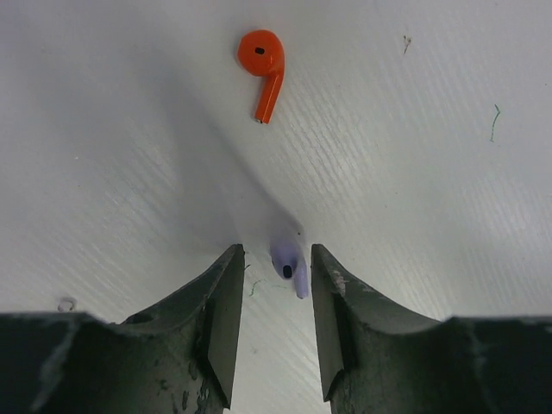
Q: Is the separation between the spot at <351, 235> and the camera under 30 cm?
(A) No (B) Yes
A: B
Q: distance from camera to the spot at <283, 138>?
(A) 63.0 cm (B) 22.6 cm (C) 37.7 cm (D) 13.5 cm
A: D
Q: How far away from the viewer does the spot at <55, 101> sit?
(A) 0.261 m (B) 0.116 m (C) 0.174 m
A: B
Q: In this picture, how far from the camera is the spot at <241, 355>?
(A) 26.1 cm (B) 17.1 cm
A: B
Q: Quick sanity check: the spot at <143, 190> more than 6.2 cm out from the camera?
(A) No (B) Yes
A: B
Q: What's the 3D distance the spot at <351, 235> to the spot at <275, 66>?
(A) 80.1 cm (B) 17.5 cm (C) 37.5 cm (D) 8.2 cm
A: D
